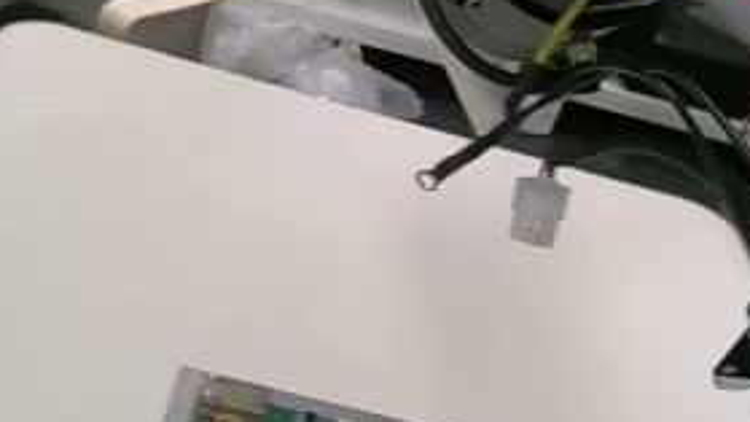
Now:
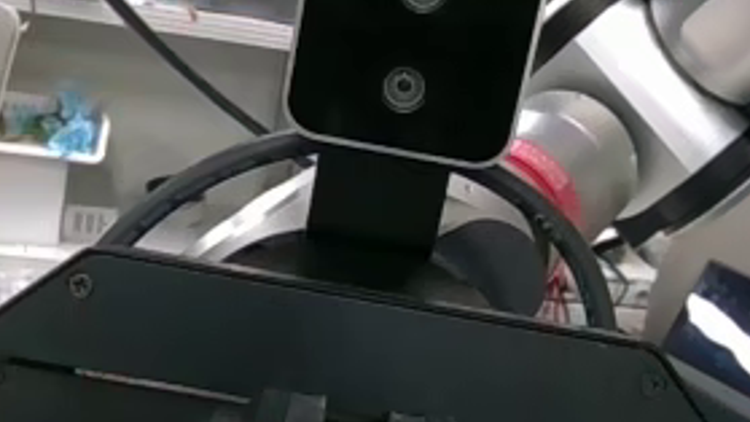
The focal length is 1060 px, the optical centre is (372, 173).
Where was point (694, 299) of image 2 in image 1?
out of view
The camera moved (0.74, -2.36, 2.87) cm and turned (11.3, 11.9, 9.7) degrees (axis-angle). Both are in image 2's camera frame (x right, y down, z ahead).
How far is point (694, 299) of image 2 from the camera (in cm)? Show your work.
Same point in image 1: out of view, so can't triangulate
Depth ≈ 194.3 cm
